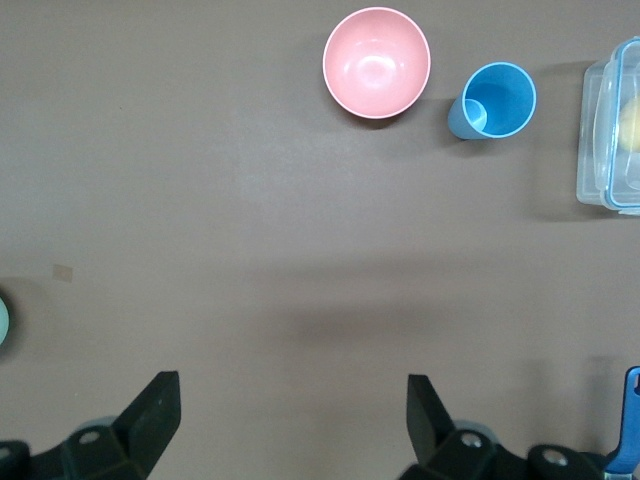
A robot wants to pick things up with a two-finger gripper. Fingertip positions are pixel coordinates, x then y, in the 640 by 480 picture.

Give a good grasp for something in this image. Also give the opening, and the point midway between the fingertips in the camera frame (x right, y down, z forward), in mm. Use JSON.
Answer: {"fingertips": [[454, 89], [509, 139]], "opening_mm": 90, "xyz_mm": [193, -154, 466]}

